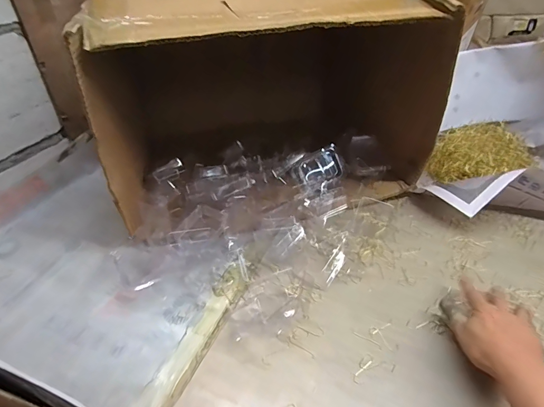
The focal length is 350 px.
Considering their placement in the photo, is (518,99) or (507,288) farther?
(518,99)

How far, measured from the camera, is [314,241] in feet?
1.94

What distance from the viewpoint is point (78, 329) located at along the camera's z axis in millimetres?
486

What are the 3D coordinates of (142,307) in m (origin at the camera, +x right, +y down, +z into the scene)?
(-0.192, 0.153, 0.517)

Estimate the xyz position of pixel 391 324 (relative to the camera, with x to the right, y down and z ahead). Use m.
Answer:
(0.164, 0.165, 0.479)

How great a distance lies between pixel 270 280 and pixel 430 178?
0.45 metres

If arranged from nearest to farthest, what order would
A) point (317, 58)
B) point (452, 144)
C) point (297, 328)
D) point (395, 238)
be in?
point (297, 328) < point (395, 238) < point (452, 144) < point (317, 58)

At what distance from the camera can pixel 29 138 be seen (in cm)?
68.5

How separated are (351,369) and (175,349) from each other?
22.7 cm

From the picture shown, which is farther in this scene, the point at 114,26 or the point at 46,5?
the point at 46,5

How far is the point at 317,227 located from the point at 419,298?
19.9 cm

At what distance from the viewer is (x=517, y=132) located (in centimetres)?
78.0

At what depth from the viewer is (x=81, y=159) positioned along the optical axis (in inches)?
30.88

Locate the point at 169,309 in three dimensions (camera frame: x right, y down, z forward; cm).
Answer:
(-15.0, 15.4, 51.1)

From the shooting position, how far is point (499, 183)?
588 millimetres

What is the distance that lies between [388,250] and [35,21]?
76.6 centimetres

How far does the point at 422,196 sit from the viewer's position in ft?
2.33

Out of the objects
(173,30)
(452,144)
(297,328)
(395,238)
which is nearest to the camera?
(173,30)

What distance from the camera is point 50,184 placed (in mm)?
743

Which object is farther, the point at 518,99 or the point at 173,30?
the point at 518,99

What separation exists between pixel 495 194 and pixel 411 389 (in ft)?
1.19

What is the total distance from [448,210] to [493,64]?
407 mm

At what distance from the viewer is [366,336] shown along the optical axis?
469 millimetres
